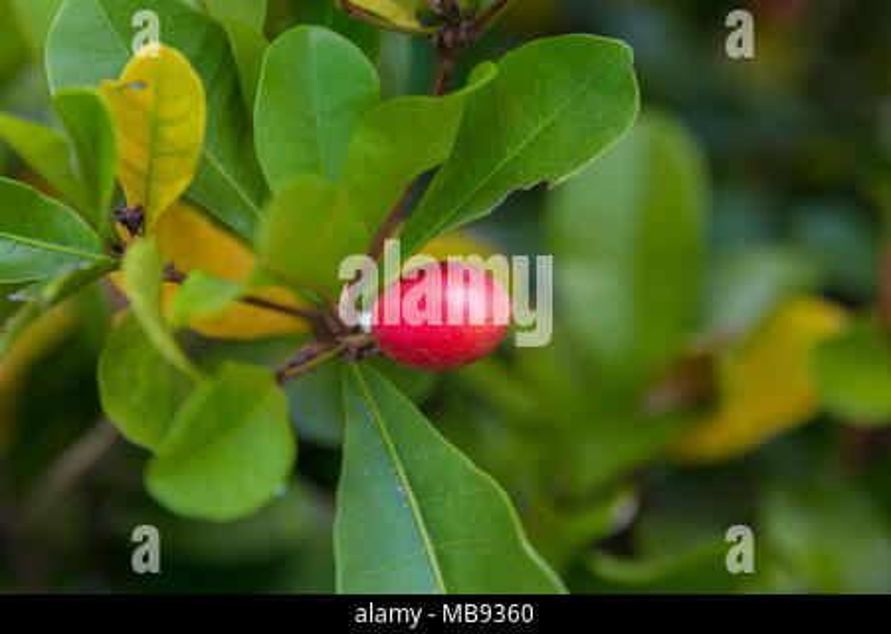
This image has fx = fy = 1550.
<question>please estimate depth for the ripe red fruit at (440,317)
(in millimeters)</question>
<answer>224mm</answer>
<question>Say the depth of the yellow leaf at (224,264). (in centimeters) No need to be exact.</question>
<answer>27cm</answer>
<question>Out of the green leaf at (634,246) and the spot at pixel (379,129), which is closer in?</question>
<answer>The spot at pixel (379,129)</answer>
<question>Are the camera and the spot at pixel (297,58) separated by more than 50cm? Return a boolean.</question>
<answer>False</answer>
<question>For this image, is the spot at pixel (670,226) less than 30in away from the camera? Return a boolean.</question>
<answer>True</answer>
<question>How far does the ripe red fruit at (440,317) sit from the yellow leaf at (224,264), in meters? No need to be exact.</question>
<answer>0.06m</answer>
